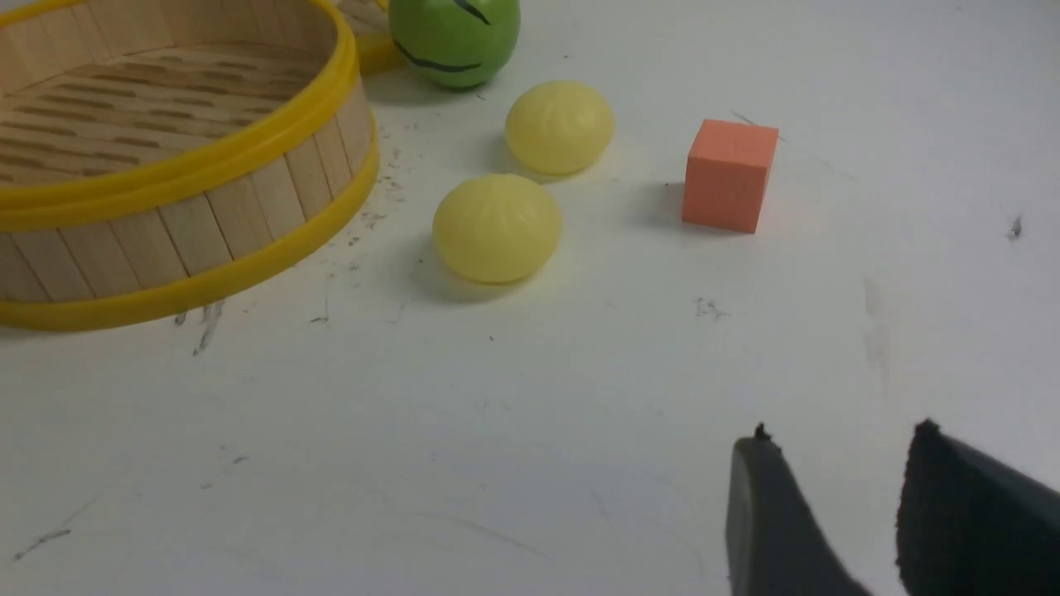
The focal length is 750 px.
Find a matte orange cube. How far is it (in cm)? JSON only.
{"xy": [730, 156], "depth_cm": 32.4}
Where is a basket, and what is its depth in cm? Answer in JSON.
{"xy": [189, 156], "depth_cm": 28.8}
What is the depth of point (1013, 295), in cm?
30.6
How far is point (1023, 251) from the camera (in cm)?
32.6
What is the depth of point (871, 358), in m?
0.284
